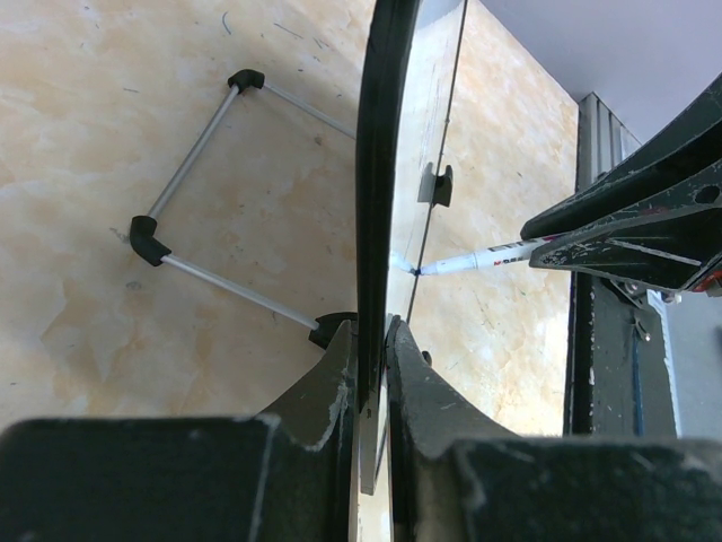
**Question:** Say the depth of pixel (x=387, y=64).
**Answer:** 8.2 centimetres.

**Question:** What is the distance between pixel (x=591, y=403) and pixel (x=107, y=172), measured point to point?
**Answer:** 37.5 centimetres.

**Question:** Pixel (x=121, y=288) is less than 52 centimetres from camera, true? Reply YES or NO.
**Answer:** YES.

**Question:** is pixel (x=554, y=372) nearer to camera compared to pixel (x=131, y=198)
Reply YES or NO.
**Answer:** NO.

